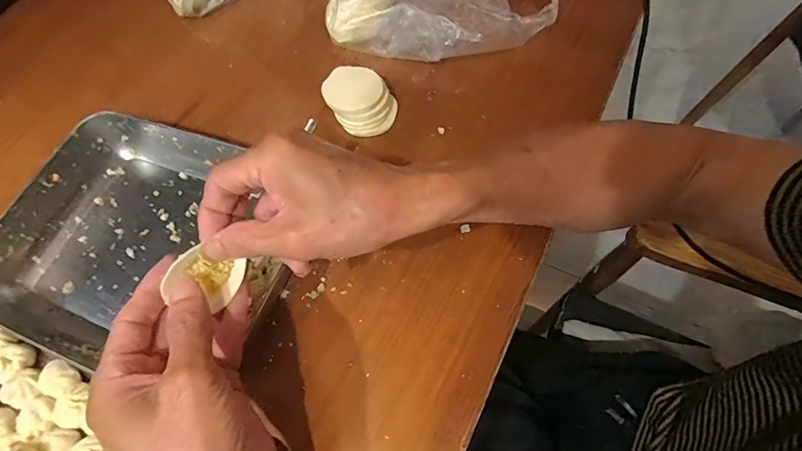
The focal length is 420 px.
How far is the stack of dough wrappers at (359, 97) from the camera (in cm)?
40.8
